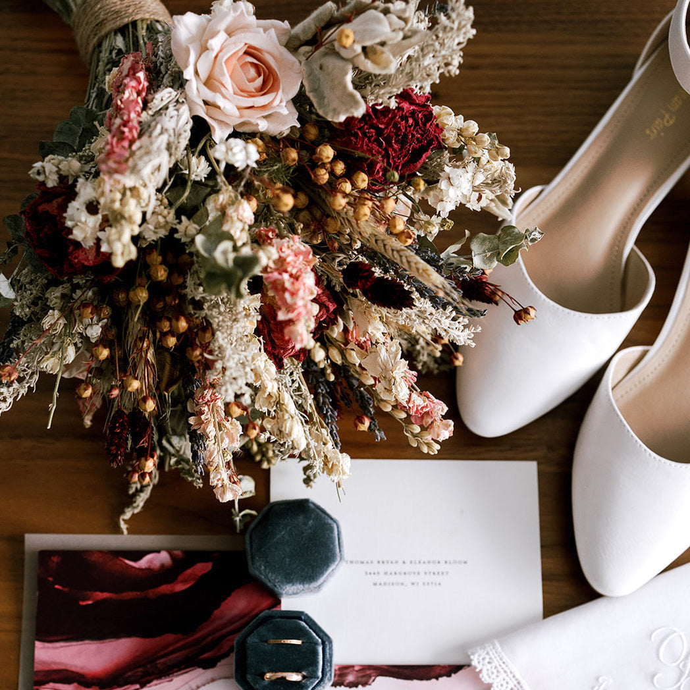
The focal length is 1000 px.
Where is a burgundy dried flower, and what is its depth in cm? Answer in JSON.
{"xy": [393, 135], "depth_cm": 41.8}
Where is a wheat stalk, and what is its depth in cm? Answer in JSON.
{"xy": [405, 259], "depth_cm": 40.4}
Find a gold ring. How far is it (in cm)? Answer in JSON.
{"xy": [284, 675], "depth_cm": 53.1}
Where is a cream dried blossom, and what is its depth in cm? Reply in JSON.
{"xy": [217, 440], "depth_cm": 44.5}
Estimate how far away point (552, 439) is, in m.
0.59
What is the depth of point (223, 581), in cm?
56.2
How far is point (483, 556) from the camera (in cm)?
57.3
